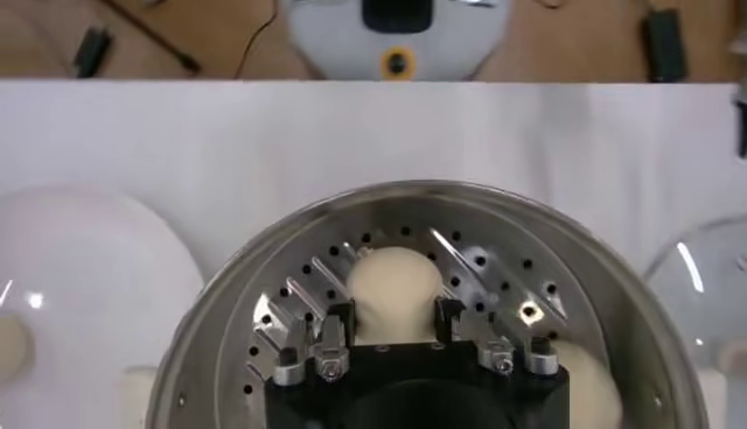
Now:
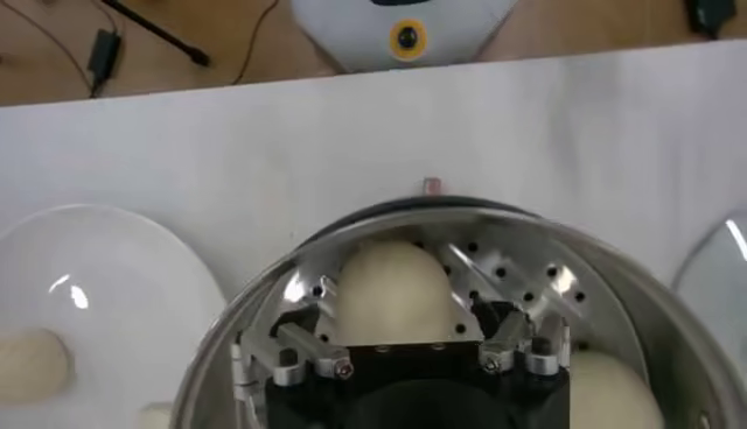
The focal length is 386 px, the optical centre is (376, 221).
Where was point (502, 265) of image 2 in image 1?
[482, 254]
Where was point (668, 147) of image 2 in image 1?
[631, 171]
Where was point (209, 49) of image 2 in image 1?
[201, 57]
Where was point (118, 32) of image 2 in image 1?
[110, 31]
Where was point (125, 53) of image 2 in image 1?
[114, 53]
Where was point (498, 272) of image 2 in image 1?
[479, 260]
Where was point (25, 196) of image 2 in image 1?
[6, 169]
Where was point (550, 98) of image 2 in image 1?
[529, 118]
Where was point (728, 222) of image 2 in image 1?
[680, 245]
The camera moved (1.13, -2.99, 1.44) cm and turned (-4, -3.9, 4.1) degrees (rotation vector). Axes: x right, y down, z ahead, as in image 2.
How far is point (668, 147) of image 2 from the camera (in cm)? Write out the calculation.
In image 1: (631, 171)
Lens distortion: small
Corrected for the turn = (631, 171) rotated by (4, 3.9, -4.1) degrees = (669, 120)
Parallax in y = 120 - 147 = -27 px
Pixels from centre = 120 - 221 = -101 px
Depth = (focal length × move down - pixels from centre × move ahead) / parallax = (386 × (-2.99) - (-101) × 1.44) / (-27) = (-1154.14 - (-145.44)) / (-27) = -1008.7 / (-27) = 37.4 cm
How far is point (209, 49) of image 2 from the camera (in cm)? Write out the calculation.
In image 1: (201, 57)
Lens distortion: small
Corrected for the turn = (201, 57) rotated by (4, 3.9, -4.1) degrees = (215, 42)
Parallax in y = 42 - 49 = -7 px, too small to triangulate
Estimated depth ≈ 122.3 cm
